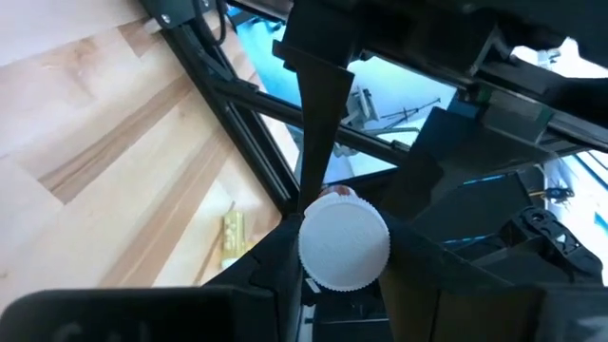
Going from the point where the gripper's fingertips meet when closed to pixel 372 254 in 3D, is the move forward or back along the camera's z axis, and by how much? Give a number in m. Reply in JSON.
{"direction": "back", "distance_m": 0.026}

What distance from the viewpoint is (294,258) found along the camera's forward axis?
7.8 cm

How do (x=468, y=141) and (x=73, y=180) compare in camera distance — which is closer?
(x=468, y=141)

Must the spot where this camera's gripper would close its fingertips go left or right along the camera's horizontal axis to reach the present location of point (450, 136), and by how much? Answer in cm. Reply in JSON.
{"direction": "right", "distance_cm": 4.5}

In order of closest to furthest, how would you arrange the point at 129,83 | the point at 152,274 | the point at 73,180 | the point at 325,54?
the point at 325,54 → the point at 73,180 → the point at 152,274 → the point at 129,83

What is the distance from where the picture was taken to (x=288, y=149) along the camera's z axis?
59.2 cm

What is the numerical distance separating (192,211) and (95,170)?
0.102m

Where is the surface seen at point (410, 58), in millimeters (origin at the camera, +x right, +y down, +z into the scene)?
(38, -43, 113)

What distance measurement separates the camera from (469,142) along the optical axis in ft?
0.362

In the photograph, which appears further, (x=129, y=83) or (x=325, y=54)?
(x=129, y=83)

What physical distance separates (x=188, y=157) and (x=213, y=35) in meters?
0.175

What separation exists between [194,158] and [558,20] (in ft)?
1.059

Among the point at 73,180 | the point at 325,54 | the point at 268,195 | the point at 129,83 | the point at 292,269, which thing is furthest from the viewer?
the point at 268,195

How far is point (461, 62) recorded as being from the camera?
0.107m

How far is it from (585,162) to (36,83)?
12.583 ft

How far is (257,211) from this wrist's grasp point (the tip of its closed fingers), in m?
0.335

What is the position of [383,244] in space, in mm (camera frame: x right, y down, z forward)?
(20, 19, 82)

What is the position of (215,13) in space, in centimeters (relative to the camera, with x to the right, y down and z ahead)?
(-12.8, -22.4, 42.6)

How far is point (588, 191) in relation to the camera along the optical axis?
2.853 m

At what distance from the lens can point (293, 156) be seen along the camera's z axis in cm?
60.4

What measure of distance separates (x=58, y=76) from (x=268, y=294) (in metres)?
0.265

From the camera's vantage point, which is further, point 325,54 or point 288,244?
point 325,54

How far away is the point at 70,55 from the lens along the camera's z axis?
0.240m

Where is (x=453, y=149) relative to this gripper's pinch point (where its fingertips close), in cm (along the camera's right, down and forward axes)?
(4.4, -2.8, 0.4)

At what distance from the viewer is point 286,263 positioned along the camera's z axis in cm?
7.0

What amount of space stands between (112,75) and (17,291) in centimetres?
18.4

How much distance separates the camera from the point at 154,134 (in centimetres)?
29.7
